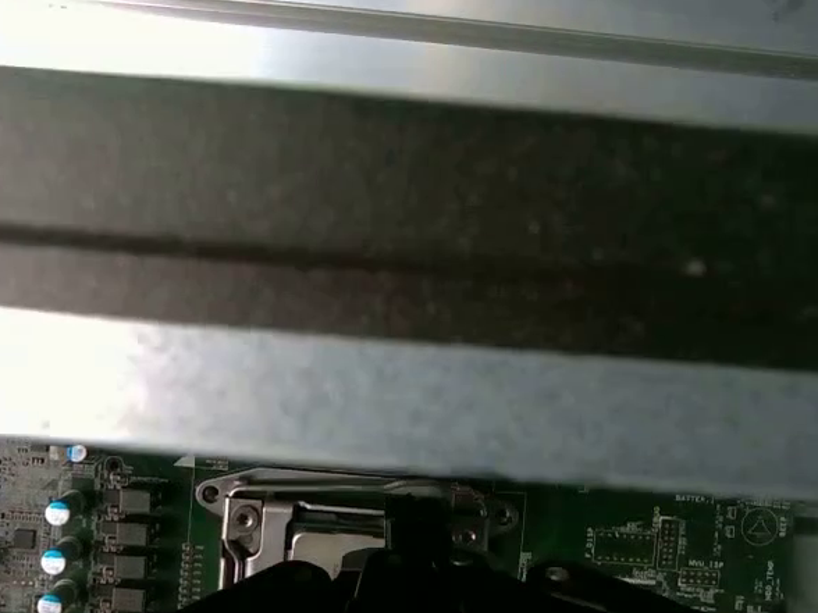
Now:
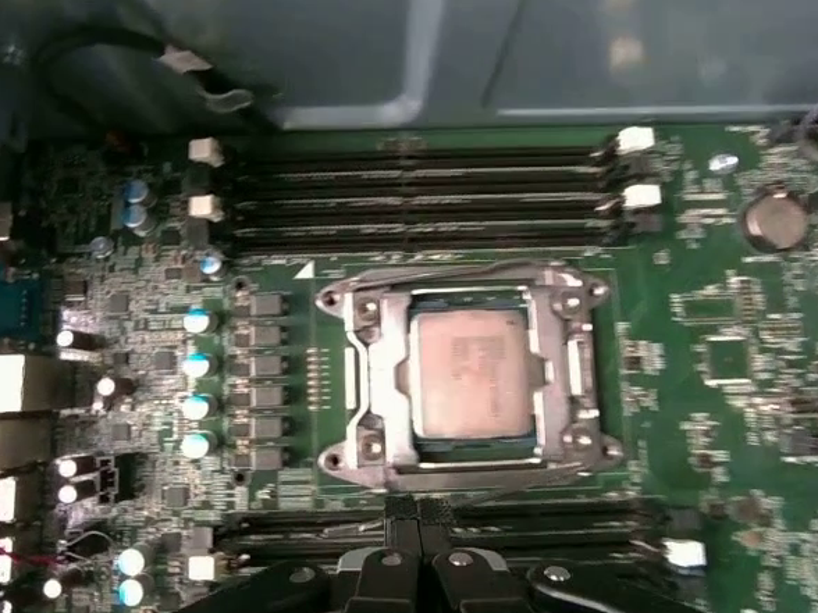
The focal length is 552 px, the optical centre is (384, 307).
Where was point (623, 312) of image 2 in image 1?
[529, 543]
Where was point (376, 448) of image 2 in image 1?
out of view
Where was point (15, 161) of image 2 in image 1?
out of view
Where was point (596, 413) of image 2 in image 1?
out of view
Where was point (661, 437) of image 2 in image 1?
out of view
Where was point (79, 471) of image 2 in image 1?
out of view
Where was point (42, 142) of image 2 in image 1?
out of view
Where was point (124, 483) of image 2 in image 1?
out of view
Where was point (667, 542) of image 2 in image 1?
out of view
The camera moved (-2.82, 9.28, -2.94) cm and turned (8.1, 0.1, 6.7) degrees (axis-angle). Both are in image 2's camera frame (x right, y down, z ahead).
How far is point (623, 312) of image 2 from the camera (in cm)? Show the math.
In image 1: (529, 543)
Lens distortion: small
Without the rotation = (529, 543) rotated by (-8.1, -0.1, -6.7) degrees = (572, 621)
Shift in y = 621 − 312 = 309 px
Pixels from centre = 621 − 307 = 314 px
Depth = (focal length × move down − pixels from centre × move ahead) ÷ shift = (552 × 9.28 − 314 × (-2.94)) ÷ 309 = (5122.56 − (-923.16)) ÷ 309 = 6045.72 ÷ 309 = 19.6 cm
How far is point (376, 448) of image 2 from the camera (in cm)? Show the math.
In image 1: out of view, so can't triangulate
Depth by eye ≈ 18.2 cm
